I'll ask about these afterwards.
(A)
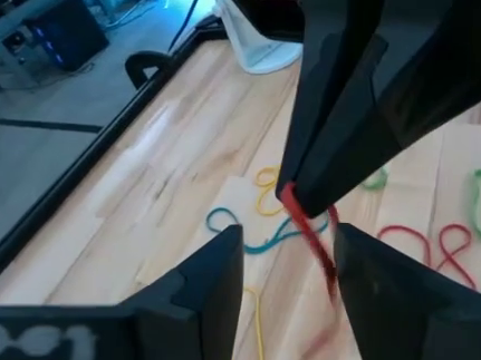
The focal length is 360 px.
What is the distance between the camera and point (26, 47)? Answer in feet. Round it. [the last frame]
11 ft
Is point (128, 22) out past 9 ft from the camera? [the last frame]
Yes
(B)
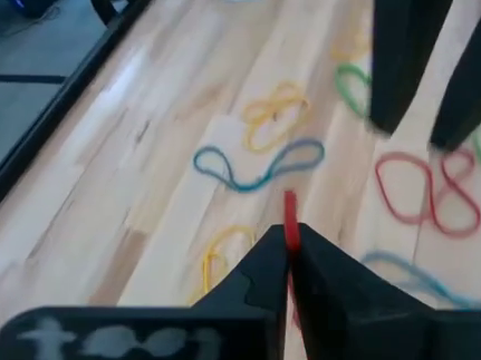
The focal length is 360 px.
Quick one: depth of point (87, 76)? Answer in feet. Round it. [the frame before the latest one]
10 ft
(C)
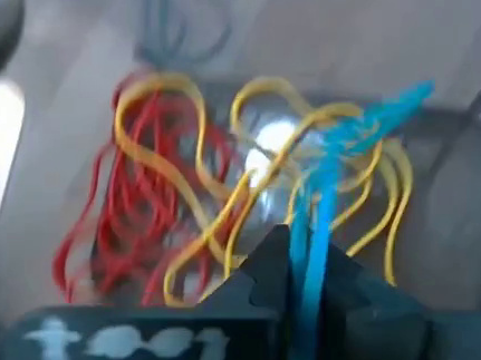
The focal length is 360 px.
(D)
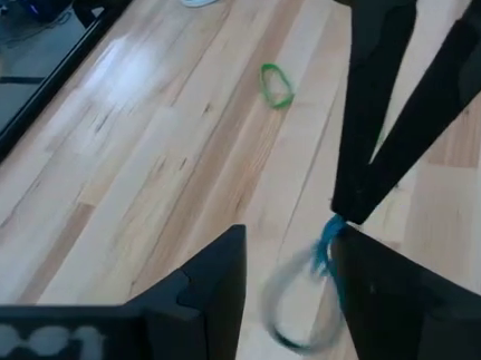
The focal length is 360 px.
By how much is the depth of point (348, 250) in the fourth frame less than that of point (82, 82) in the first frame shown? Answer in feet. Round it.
10 ft
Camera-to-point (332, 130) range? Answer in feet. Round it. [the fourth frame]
1 ft
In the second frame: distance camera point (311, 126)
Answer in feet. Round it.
1 ft
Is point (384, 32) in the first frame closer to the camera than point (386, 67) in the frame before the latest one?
Yes
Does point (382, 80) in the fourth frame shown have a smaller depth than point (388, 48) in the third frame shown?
Yes
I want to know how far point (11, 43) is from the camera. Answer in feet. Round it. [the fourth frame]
10 ft
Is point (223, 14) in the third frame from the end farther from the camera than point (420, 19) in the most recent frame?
Yes
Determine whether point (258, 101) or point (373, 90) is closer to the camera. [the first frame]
Point (373, 90)
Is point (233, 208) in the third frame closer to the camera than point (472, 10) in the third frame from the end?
Yes
